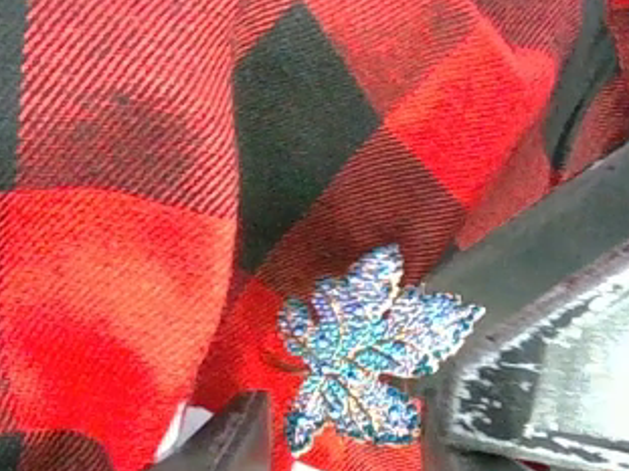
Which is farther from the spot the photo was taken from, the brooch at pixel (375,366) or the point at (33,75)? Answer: My answer is the brooch at pixel (375,366).
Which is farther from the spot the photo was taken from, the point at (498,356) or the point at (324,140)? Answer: My answer is the point at (324,140).
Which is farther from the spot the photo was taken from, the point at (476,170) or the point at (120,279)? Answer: My answer is the point at (476,170).
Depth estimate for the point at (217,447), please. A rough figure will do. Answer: That's 109 millimetres.
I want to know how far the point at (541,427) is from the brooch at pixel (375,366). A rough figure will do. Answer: roughly 43 millimetres
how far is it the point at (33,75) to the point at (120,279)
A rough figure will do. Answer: Roughly 27 millimetres.
